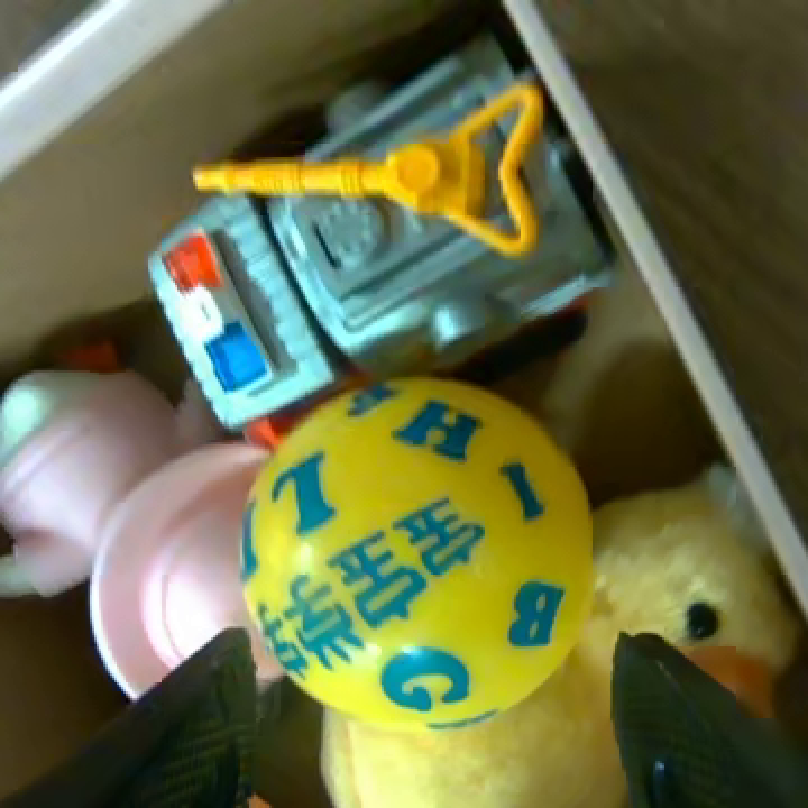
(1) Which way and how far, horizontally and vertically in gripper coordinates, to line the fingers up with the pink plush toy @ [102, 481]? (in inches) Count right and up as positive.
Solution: [-3.3, -0.8]
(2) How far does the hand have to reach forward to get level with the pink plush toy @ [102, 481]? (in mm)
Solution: 81
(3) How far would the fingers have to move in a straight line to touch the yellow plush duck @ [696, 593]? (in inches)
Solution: 2.7
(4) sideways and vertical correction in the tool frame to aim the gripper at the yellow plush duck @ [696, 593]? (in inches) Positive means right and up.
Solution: [1.9, -0.9]
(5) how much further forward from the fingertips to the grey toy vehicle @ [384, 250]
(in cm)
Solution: 5.0
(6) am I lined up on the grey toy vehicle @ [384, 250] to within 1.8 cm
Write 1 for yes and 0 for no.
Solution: 0
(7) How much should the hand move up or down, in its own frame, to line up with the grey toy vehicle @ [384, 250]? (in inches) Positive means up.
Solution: 1.7
